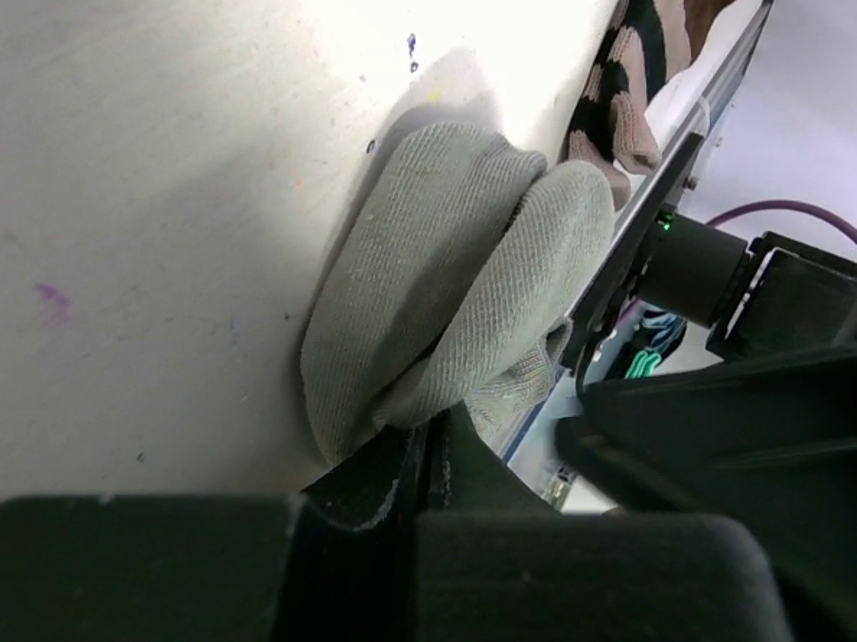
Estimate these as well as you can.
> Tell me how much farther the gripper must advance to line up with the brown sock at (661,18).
Approx. 4.2 in
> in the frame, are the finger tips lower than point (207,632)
No
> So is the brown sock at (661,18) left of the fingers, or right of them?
Right
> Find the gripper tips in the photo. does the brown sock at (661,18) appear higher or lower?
Higher
